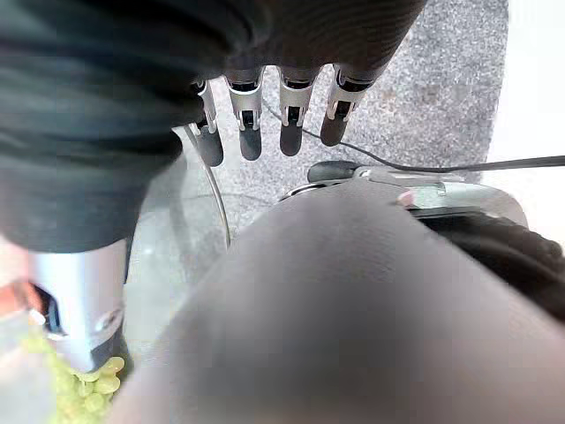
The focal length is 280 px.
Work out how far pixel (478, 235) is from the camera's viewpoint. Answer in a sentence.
It's roughly 15.7 centimetres from the lens.
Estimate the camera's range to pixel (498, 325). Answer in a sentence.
I'd estimate 8.4 centimetres.
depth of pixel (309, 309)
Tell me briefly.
Estimated at 9.3 centimetres.
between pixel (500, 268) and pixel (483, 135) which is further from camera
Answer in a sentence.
Pixel (483, 135) is further away.
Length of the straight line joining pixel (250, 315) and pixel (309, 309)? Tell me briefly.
About 2.0 centimetres.
